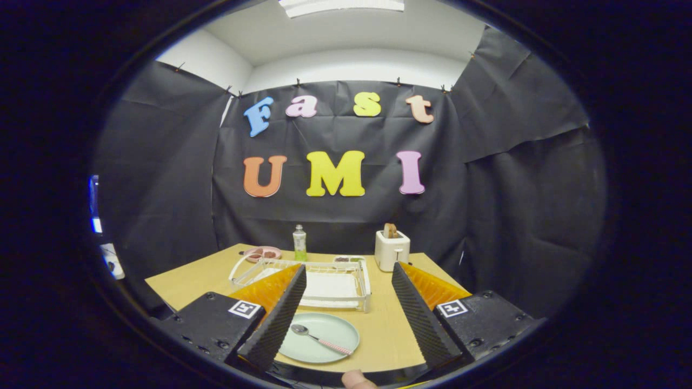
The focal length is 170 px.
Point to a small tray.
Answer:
(348, 260)

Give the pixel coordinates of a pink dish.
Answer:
(261, 253)

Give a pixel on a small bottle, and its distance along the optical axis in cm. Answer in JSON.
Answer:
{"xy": [299, 244], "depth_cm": 76.2}

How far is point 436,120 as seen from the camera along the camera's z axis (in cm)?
101.3

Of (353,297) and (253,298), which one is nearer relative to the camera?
(253,298)

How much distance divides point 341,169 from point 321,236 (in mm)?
475

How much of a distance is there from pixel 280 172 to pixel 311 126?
1.305 ft

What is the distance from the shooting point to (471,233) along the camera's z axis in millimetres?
917

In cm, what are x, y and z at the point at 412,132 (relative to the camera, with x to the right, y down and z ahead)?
(41.3, -51.0, 103.8)

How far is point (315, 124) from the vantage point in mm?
1026

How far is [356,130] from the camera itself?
1.03 meters

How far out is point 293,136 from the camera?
3.360 feet

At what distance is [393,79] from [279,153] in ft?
3.59

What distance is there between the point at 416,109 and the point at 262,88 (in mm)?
1262

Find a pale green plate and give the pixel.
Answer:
(330,335)

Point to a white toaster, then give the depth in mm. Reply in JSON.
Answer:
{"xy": [392, 249], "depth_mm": 666}

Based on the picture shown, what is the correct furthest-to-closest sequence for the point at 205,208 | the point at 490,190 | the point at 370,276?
the point at 205,208
the point at 490,190
the point at 370,276

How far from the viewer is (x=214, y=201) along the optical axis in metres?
0.95

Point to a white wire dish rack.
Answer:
(335, 283)

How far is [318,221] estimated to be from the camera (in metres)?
1.01

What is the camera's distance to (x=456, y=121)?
1.00 m

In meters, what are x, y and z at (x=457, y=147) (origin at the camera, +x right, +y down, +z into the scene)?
(0.750, -0.414, 1.008)

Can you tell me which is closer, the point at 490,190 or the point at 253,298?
the point at 253,298
